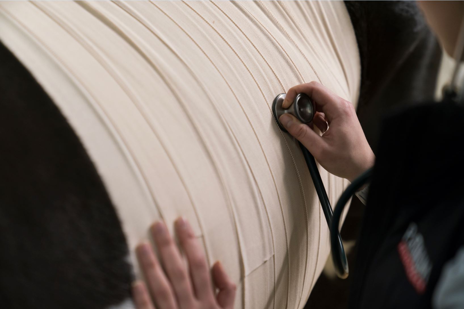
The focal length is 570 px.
### How wide is the stethoscope tubing at pixel 327,215, for grasping purposes (centimeters)?
0.9 cm

### The stethoscope chest piece width (centimeters)?
4.4 cm

